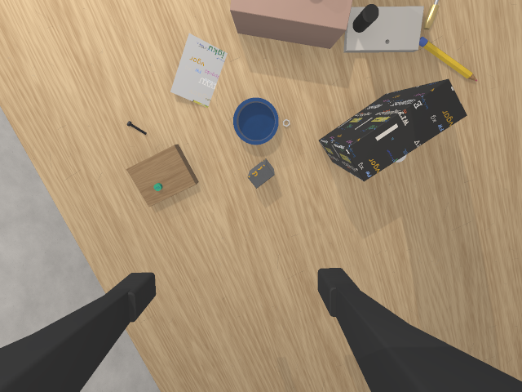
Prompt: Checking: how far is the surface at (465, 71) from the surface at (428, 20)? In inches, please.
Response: 3.3

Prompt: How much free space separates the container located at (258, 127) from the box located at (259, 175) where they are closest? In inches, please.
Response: 0.9

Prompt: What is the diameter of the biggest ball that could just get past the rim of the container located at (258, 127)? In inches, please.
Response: 2.1

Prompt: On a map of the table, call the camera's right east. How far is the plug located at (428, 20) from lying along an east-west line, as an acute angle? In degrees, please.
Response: 76

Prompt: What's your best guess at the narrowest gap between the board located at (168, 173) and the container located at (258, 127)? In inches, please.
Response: 3.5

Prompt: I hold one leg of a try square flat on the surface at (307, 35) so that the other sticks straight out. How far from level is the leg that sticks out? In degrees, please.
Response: 0

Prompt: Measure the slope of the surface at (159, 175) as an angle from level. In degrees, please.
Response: 0

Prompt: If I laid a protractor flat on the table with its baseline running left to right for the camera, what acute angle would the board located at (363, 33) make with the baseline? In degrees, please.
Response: 0

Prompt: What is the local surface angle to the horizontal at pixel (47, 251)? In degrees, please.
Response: 90

